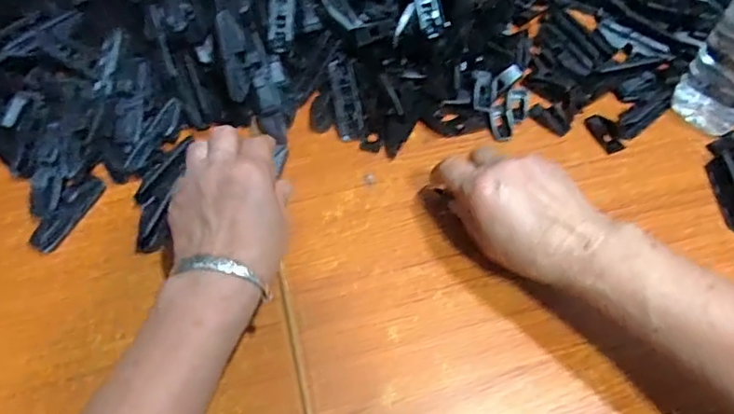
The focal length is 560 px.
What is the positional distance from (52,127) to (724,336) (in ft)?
1.622

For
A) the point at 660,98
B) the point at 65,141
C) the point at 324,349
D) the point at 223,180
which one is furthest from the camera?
the point at 660,98

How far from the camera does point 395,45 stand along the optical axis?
500mm

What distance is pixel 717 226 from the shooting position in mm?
459

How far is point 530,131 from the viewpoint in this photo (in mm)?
511

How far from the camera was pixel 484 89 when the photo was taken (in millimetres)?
511

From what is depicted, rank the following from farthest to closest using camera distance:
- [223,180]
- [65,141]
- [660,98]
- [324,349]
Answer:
[660,98] → [65,141] → [324,349] → [223,180]

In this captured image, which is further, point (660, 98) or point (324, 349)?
point (660, 98)

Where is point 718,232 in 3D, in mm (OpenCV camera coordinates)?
(285, 21, 455)

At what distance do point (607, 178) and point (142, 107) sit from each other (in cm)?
40.8

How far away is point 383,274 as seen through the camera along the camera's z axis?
0.436m

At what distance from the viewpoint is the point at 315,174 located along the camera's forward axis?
1.595 feet

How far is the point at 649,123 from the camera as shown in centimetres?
51.8

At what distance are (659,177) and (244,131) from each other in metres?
0.370

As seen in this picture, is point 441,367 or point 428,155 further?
point 428,155

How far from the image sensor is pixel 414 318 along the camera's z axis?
417 millimetres

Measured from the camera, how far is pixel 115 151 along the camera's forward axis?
482 millimetres

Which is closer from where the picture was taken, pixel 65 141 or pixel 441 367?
pixel 441 367

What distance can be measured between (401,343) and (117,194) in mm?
277

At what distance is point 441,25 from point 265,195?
260 millimetres

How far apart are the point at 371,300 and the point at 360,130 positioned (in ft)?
0.526

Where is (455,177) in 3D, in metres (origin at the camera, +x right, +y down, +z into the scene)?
(0.064, -0.021, 0.400)

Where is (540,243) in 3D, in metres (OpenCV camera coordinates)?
(0.111, 0.023, 0.358)
